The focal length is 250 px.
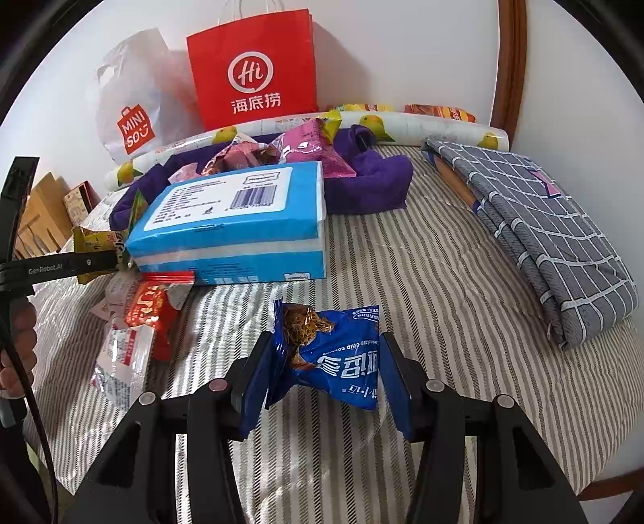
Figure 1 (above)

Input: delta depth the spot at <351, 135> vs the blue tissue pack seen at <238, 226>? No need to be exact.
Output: The spot at <351, 135> is 18 cm farther back.
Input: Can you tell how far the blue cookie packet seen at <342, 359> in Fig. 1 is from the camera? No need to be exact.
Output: The blue cookie packet seen at <342, 359> in Fig. 1 sits about 10 cm away.
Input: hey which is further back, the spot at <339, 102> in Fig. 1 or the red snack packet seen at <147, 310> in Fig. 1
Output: The spot at <339, 102> in Fig. 1.
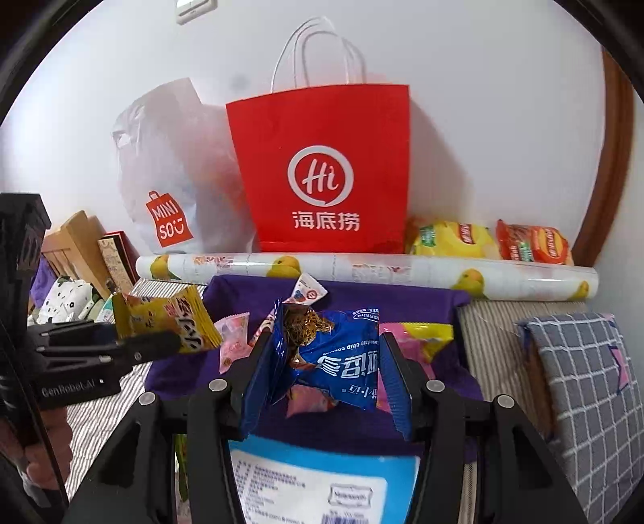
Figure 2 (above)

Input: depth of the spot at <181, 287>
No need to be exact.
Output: Its depth is about 39 cm.
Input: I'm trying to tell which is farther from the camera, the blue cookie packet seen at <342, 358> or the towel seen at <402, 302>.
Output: Probably the towel.
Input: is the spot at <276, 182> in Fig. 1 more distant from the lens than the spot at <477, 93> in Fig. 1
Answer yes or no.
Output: No.
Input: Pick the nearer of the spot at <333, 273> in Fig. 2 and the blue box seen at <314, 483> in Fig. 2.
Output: the blue box seen at <314, 483> in Fig. 2
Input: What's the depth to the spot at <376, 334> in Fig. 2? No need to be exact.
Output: The spot at <376, 334> in Fig. 2 sits about 11 cm away.
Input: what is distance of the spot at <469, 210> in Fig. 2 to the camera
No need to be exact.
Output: That's 39 cm.
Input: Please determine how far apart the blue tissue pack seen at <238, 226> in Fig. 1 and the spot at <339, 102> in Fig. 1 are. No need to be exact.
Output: roughly 48 cm
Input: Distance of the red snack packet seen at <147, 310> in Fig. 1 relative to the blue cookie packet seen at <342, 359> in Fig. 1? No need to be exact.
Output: They're about 14 cm apart.
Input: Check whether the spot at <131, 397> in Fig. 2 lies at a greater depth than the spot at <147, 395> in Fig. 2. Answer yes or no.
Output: Yes.
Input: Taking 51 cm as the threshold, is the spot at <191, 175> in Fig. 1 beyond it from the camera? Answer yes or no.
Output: No.
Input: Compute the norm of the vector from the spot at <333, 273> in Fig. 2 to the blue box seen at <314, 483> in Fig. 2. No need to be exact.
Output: Close to 24 cm.
